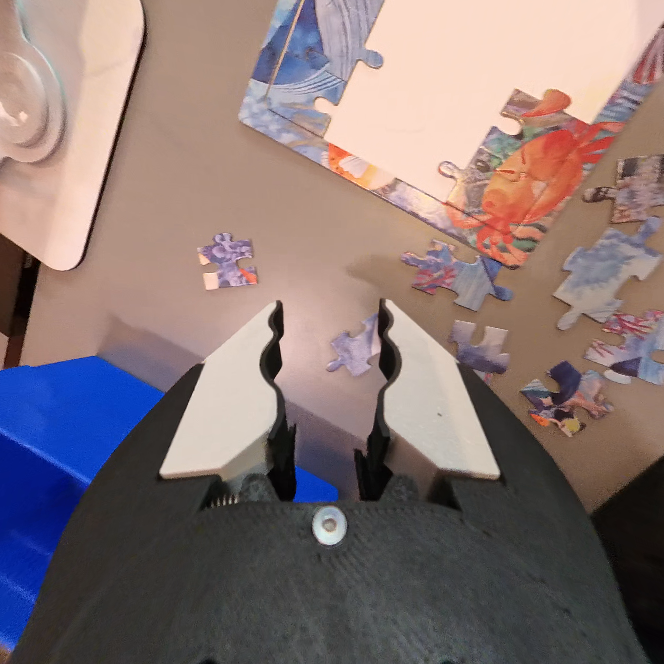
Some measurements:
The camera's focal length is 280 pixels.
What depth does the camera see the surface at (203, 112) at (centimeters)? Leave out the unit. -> 20.0
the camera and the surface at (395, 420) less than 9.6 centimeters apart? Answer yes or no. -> yes
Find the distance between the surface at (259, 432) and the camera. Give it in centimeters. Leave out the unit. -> 6.9
